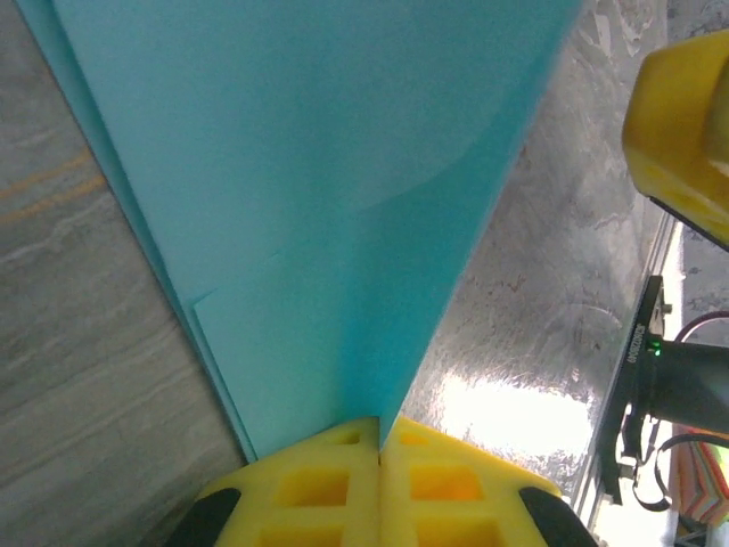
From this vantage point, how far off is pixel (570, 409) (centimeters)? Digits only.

22.8

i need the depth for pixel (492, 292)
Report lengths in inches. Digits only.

5.9

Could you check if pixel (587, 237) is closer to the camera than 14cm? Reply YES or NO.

NO

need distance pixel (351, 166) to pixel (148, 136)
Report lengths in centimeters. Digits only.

4.1

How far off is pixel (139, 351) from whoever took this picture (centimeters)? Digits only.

6.3

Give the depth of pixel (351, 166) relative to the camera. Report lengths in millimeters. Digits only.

92

